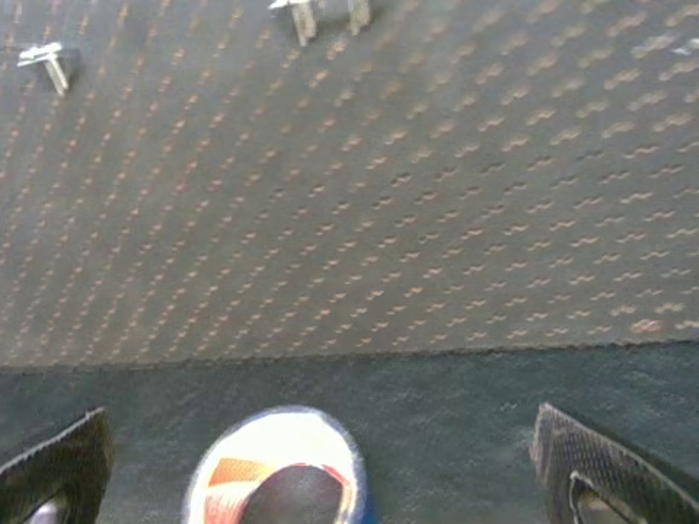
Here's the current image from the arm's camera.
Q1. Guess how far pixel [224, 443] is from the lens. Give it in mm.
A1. 251

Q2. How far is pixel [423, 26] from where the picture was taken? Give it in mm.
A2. 242

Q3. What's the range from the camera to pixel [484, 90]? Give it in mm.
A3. 253

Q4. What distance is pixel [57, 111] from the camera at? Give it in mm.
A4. 289

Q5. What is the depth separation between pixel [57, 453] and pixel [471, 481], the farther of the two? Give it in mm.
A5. 189

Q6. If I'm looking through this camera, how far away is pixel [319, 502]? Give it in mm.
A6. 267

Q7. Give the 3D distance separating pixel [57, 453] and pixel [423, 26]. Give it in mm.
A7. 239

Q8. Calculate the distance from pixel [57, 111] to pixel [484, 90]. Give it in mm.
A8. 256

